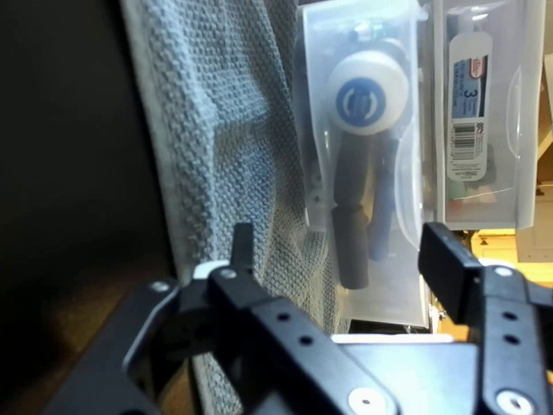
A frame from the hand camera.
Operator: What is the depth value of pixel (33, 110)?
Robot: Approx. 104 millimeters
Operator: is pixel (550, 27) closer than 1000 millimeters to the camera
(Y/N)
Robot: N
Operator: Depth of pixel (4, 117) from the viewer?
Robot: Approx. 97 millimeters
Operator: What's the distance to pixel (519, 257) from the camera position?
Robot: Approx. 2266 millimeters
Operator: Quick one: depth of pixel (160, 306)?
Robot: Approx. 104 millimeters
